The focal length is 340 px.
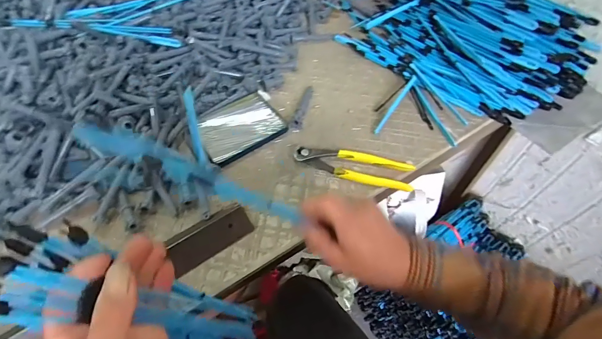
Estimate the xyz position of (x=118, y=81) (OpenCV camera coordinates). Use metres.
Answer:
(-0.267, -0.129, 0.495)

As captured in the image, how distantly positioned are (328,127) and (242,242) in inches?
8.85

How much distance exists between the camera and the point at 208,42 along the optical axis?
57.5cm

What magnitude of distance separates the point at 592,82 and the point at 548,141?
0.611 ft

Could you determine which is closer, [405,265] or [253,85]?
[405,265]

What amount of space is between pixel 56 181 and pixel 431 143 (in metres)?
0.517

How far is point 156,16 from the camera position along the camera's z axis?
582 millimetres

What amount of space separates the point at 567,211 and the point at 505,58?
42.2 centimetres

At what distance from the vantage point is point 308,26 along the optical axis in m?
0.689

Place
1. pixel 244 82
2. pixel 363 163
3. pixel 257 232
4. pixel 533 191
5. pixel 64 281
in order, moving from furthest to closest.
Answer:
pixel 533 191
pixel 244 82
pixel 363 163
pixel 257 232
pixel 64 281

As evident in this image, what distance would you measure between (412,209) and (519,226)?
0.880 feet

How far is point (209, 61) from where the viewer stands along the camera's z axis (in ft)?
1.886

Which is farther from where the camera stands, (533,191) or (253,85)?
(533,191)

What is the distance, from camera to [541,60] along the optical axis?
0.501 metres

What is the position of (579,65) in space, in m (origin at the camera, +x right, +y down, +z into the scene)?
(0.468, -0.174, 0.565)

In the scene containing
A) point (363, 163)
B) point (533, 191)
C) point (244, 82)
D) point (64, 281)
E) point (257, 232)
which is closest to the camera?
point (64, 281)

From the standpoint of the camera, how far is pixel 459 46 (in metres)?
0.556

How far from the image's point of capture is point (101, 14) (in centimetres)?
59.3

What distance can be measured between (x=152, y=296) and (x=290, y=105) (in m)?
0.369

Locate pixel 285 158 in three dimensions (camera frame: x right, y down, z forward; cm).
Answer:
(-2.2, -1.5, 48.6)

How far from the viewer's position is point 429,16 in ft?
1.998

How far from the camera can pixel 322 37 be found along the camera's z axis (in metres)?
0.670

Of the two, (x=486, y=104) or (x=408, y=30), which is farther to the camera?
(x=408, y=30)
